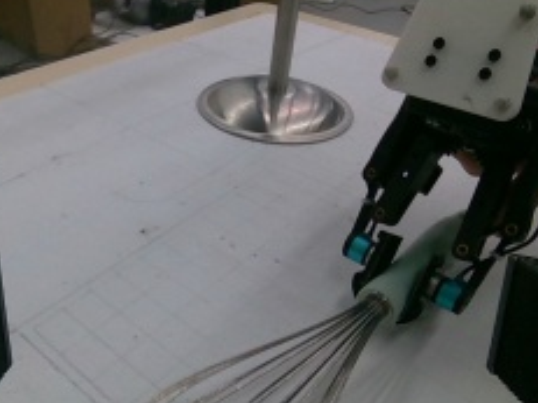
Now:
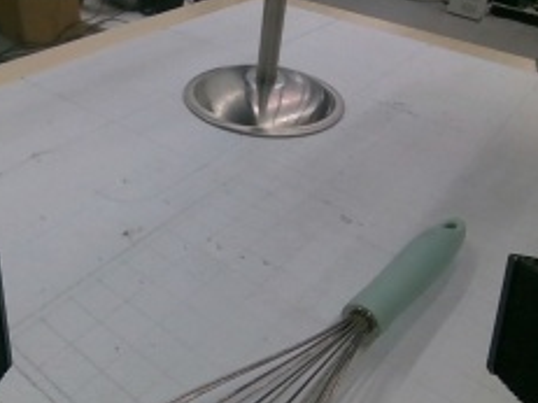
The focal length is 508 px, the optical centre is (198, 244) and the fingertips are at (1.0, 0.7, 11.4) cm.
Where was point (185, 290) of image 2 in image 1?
[199, 283]
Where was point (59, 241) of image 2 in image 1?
[79, 237]
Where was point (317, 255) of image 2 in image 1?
[327, 253]
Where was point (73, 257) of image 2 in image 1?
[93, 252]
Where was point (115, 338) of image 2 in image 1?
[134, 328]
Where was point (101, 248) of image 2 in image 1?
[120, 244]
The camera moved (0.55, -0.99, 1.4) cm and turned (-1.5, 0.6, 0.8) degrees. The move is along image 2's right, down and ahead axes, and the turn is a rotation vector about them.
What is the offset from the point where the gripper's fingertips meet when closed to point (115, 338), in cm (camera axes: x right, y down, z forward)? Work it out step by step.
Match in image 1: (134, 328)
Lens distortion: small
With the camera's turn undone = (134, 328) rotated by (1.5, -0.6, -0.8) degrees = (130, 315)
Disparity in y = 315 - 338 = -23 px
Pixels from centre = 315 - 244 = 71 px
Depth = (focal length · move down - pixels from centre · move ahead) / disparity = (508 · (-0.99) - 71 · 1.4) / (-23) = (-502.92 - 99.4) / (-23) = -602.32 / (-23) = 26.2 cm
Right of the camera = (x - centre x) · depth / focal length = (115 - 198) · 26.2 / 508 = -4.3 cm
Down from the camera = (y - centre y) · depth / focal length = (338 - 244) · 26.2 / 508 = 4.8 cm
From the fingertips = (right, down, depth) - fingertips = (-4.3, 4.8, 26.2) - (1.0, 0.7, 11.4) = (-5.3, 4.1, 14.8) cm
Between the fingers? no
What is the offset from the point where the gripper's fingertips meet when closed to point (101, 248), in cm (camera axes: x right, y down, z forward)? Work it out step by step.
Match in image 1: (120, 244)
Lens distortion: small
With the camera's turn undone = (120, 244) rotated by (1.5, -0.6, -0.8) degrees = (114, 232)
Disparity in y = 232 - 248 = -16 px
Pixels from centre = 232 - 244 = -12 px
Depth = (focal length · move down - pixels from centre · move ahead) / disparity = (508 · (-0.99) - (-12) · 1.4) / (-16) = (-502.92 - (-16.8)) / (-16) = -486.12 / (-16) = 30.4 cm
Right of the camera = (x - centre x) · depth / focal length = (101 - 198) · 30.4 / 508 = -5.8 cm
Down from the camera = (y - centre y) · depth / focal length = (248 - 244) · 30.4 / 508 = 0.2 cm
From the fingertips = (right, down, depth) - fingertips = (-5.8, 0.2, 30.4) - (1.0, 0.7, 11.4) = (-6.8, -0.5, 19.0) cm
Between the fingers? no
